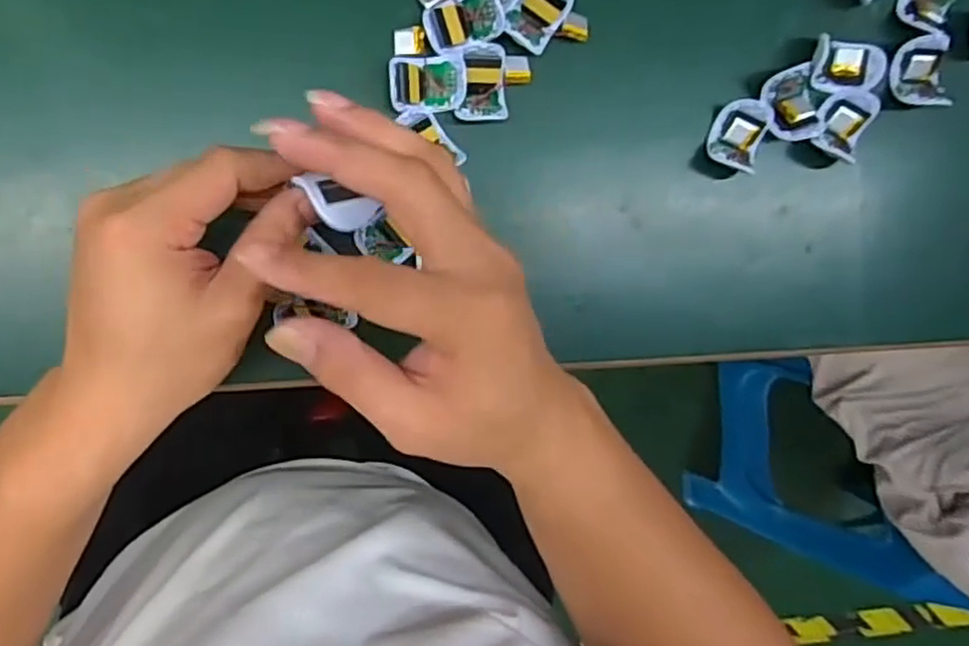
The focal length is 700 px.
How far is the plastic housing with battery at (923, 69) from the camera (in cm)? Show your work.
Opposite edges: (924, 34), (924, 107)
True size ~ 4.5 cm
Size in the image = 107 - 34 = 73 px
Depth = focal length * true size / size in the image = 700 * 4.5 / 73 = 43.2 cm
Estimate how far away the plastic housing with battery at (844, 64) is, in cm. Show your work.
Opposite edges: (811, 64), (887, 64)
True size ~ 4.5 cm
Size in the image = 887 - 811 = 76 px
Depth = focal length * true size / size in the image = 700 * 4.5 / 76 = 41.4 cm
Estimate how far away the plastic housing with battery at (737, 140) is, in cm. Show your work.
Opposite edges: (753, 98), (723, 168)
True size ~ 4.5 cm
Size in the image = sqrt((753 - 723)**2 + (168 - 98)**2) = 76 px
Depth = focal length * true size / size in the image = 700 * 4.5 / 76 = 41.4 cm
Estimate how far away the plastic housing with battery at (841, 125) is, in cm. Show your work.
Opposite edges: (866, 90), (830, 158)
True size ~ 4.7 cm
Size in the image = sqrt((866 - 830)**2 + (158 - 90)**2) = 77 px
Depth = focal length * true size / size in the image = 700 * 4.7 / 77 = 42.7 cm
